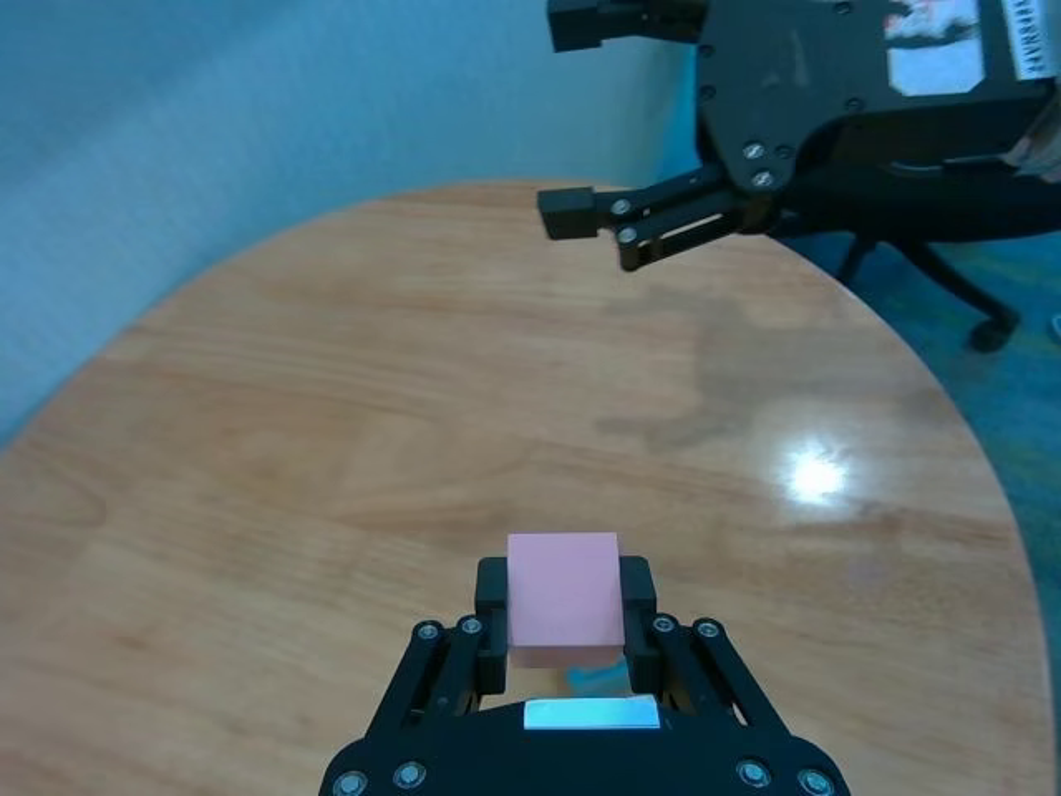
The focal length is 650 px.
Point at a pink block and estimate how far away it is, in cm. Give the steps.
Location: (566, 596)
Edges: (563, 535), (566, 666)
Apparent size = sqrt((566 - 563)**2 + (666 - 535)**2) = 131 px
Real size ~ 3.4 cm
Depth = focal length * real size / apparent size = 650 * 3.4 / 131 = 16.9 cm
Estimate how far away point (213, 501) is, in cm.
37.8
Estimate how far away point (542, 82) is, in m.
0.83
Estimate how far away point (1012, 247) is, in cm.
134.2
